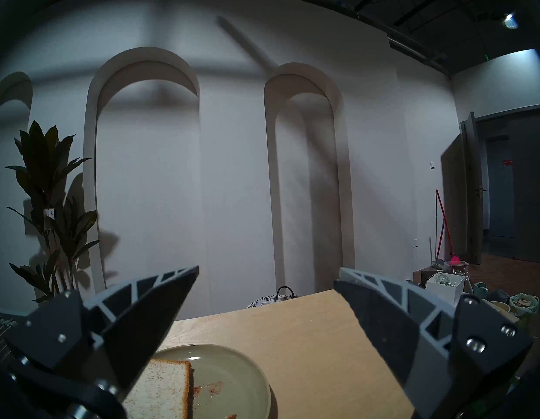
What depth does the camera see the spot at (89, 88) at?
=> 1.20 metres
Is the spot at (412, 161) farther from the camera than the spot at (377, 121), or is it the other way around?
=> The spot at (412, 161)
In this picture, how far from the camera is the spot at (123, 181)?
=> 1.46 metres
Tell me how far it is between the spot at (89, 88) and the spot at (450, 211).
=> 4.36 metres
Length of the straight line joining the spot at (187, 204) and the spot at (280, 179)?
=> 0.81 metres
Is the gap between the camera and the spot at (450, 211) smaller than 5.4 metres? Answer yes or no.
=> Yes
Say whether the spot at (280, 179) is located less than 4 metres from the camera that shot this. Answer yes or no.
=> Yes
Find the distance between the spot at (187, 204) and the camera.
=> 1.62 metres
